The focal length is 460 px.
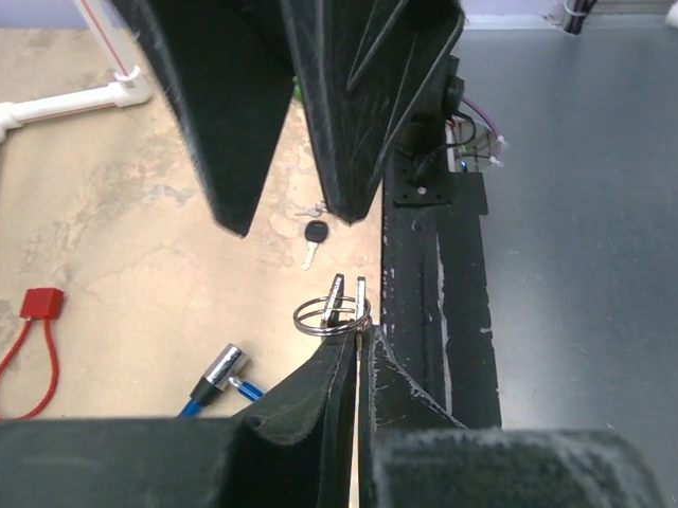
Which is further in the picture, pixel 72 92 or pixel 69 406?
pixel 72 92

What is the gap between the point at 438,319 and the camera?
18.36 inches

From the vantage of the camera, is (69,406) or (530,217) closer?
(69,406)

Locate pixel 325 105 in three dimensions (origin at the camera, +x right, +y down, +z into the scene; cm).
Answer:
(-0.3, -3.9, 12.0)

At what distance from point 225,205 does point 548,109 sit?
58.8cm

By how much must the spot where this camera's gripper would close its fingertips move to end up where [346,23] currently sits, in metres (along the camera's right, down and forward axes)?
(-0.005, -0.088, -0.025)

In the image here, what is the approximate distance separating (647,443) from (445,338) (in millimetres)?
205

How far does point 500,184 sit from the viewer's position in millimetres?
549

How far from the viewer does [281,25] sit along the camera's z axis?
0.580 feet

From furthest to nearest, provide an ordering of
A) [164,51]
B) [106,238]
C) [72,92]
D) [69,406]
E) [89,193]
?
[72,92] → [89,193] → [106,238] → [69,406] → [164,51]

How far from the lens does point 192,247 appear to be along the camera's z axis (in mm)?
547

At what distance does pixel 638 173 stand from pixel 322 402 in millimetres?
615

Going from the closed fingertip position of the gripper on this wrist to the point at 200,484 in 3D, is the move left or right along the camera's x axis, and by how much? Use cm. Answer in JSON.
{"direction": "left", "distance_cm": 1.6}

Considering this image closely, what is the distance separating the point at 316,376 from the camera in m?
0.097

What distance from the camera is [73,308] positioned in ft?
1.704

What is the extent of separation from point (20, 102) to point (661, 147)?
870mm

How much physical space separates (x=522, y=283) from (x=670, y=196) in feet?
0.778

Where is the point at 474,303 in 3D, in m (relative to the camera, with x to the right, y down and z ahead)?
(0.143, 0.052, 0.470)

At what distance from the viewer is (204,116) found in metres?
0.160

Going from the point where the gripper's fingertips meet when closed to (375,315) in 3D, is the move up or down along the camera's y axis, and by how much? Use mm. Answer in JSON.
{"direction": "down", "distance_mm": 40}

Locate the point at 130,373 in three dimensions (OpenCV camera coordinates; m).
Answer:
(-0.206, 0.119, 0.473)

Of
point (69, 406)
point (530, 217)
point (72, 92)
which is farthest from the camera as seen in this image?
point (72, 92)

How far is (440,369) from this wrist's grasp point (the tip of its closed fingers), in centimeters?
31.7

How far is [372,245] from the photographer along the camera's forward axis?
527 mm

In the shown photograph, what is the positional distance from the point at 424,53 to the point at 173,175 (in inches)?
20.63

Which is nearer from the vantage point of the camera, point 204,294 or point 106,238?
point 204,294

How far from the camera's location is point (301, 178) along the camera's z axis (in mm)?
587
